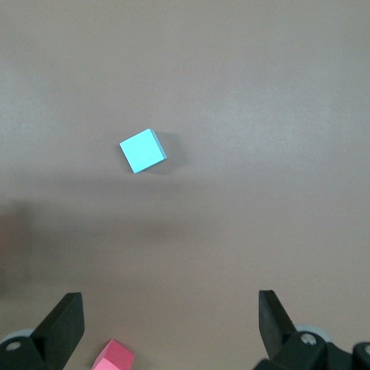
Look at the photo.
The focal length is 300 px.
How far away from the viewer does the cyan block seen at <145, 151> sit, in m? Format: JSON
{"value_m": 0.52}

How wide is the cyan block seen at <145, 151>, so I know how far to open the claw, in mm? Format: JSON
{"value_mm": 64}

